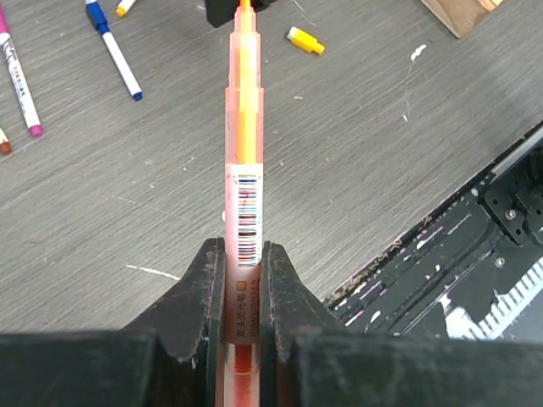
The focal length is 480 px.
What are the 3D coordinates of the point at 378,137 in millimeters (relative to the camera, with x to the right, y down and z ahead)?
(113, -70, 514)

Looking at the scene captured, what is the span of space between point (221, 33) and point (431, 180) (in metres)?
0.269

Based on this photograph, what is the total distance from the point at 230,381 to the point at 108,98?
0.364 m

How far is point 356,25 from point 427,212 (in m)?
0.225

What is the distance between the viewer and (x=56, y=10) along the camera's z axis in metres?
0.438

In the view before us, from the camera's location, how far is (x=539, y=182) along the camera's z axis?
1.794 ft

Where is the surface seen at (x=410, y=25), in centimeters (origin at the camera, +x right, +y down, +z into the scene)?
(16.4, -21.2, 57.1)

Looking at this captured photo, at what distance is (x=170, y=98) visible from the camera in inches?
17.79

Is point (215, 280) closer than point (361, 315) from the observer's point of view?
Yes

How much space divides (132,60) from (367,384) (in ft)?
1.511

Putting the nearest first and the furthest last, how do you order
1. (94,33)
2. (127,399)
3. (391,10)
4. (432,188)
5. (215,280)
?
1. (127,399)
2. (215,280)
3. (94,33)
4. (432,188)
5. (391,10)

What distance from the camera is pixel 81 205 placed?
0.401 metres

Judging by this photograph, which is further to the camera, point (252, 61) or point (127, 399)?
point (252, 61)

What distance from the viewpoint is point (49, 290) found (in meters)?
0.377

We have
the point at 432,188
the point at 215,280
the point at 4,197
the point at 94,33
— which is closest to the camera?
the point at 215,280

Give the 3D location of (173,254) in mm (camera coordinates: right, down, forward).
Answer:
(-86, 45, 415)

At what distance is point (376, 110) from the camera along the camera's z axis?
1.712 feet

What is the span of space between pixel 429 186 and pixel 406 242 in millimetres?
70

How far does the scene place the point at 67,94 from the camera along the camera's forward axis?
42.2 cm

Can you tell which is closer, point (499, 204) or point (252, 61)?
point (252, 61)

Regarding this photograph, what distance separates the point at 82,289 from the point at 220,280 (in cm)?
31.2

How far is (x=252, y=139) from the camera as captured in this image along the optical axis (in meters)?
0.122

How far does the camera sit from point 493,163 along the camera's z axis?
0.555 meters
